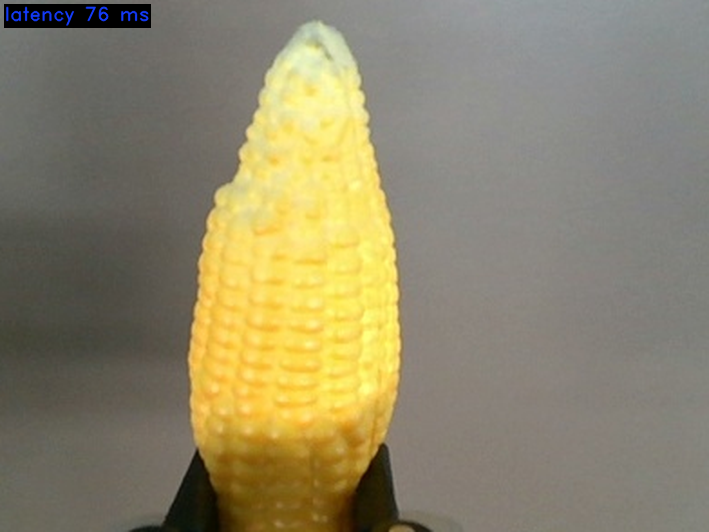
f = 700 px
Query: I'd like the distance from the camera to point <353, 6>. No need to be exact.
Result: 33cm
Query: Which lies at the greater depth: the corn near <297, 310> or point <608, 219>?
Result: point <608, 219>
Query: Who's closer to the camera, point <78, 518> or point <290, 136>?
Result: point <290, 136>
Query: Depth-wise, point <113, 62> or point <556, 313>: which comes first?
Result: point <113, 62>
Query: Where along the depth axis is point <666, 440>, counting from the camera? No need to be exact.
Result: 45cm
